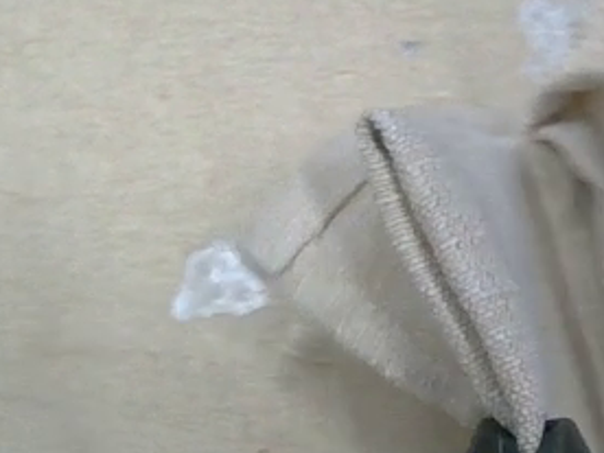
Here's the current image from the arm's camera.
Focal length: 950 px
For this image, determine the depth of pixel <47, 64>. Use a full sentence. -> The z-distance from the camera to pixel <47, 64> is 0.217 m.
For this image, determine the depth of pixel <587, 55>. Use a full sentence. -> The z-distance from the camera to pixel <587, 55> is 0.207 m.
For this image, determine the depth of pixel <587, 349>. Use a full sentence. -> The z-distance from the camera to pixel <587, 349> is 0.175 m.
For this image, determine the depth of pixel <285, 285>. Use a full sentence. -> The z-distance from the camera to pixel <285, 285> is 0.190 m.
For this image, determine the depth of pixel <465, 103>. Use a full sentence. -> The z-distance from the camera to pixel <465, 103> is 0.205 m.
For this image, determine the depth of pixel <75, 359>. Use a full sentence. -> The z-distance from the camera to pixel <75, 359> is 0.189 m.
